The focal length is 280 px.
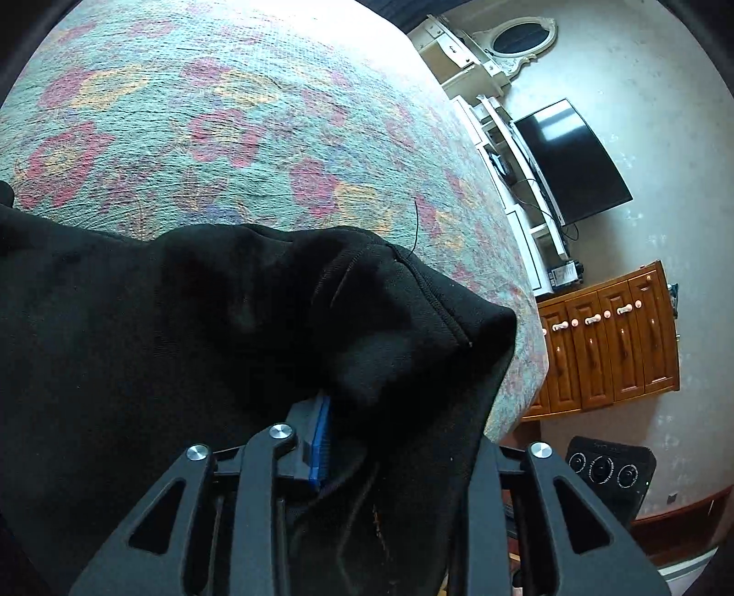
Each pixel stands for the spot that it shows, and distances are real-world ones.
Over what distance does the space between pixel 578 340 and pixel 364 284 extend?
154.0 cm

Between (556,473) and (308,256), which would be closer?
(556,473)

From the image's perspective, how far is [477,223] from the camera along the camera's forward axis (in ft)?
1.427

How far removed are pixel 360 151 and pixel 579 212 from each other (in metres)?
1.634

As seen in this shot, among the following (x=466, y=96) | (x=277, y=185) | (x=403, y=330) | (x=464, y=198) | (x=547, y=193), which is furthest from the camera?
(x=466, y=96)

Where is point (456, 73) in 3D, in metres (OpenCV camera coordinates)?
(0.688, -1.830, 1.567)

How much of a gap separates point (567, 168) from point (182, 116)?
1853 mm

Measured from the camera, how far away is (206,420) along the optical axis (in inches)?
4.04

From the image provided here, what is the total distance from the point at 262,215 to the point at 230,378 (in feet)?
0.324

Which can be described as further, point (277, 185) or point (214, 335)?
point (277, 185)

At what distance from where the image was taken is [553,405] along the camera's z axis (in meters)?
1.267

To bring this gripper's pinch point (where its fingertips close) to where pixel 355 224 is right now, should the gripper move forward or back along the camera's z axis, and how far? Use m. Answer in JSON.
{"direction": "forward", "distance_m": 0.083}

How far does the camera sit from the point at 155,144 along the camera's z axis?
0.111m

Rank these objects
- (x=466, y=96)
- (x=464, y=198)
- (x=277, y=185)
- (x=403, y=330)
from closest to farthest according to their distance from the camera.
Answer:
1. (x=403, y=330)
2. (x=277, y=185)
3. (x=464, y=198)
4. (x=466, y=96)

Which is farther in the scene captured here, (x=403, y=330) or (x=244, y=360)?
(x=244, y=360)

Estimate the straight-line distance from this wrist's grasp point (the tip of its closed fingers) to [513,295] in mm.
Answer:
443

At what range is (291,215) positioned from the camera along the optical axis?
17.3 centimetres

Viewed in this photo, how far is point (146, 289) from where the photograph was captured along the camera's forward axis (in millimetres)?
93

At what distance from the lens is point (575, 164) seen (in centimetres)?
118.7

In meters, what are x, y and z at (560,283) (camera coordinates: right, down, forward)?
(1.201, -0.151, 1.476)

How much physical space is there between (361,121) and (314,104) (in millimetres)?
67

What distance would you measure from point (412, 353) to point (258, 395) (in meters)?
0.079

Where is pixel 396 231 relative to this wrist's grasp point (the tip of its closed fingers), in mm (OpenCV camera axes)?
(26, -104, 121)

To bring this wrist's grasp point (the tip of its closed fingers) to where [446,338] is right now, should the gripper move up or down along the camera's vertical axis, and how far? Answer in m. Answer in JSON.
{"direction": "up", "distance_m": 0.026}

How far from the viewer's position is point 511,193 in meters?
1.544

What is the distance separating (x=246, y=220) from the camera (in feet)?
0.486

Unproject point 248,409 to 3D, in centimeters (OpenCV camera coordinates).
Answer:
(-5.6, 4.7, 11.7)
